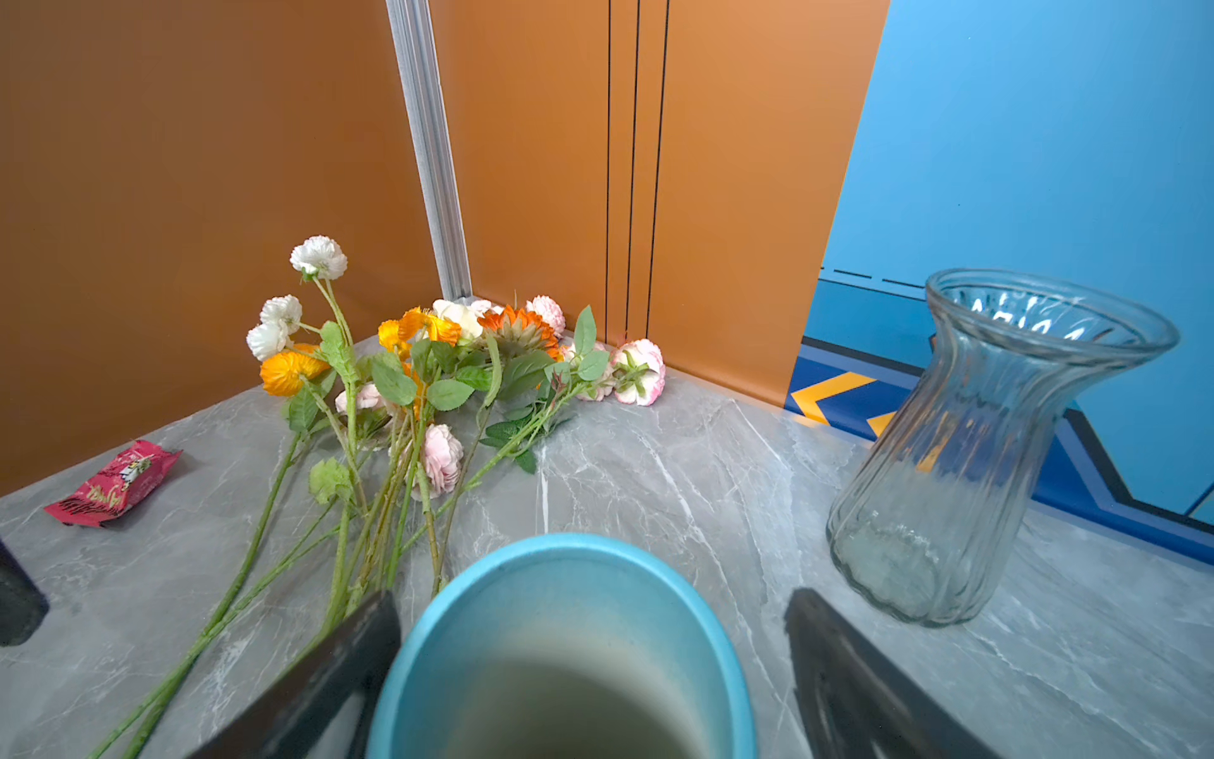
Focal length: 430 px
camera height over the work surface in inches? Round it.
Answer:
12 inches
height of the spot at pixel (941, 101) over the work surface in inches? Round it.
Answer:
12 inches
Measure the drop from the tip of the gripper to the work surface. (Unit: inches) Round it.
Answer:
8 inches
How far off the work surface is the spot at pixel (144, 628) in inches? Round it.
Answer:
0 inches
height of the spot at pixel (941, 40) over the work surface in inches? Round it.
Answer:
13 inches
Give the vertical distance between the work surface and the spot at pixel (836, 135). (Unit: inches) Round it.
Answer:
11 inches
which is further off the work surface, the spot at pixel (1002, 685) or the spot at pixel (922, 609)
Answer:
the spot at pixel (922, 609)
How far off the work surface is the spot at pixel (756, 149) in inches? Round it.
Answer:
10 inches
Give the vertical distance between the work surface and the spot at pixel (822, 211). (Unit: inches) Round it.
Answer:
8 inches
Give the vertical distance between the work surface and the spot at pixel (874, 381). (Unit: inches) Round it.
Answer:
2 inches
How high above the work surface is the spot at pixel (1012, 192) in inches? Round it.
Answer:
9 inches
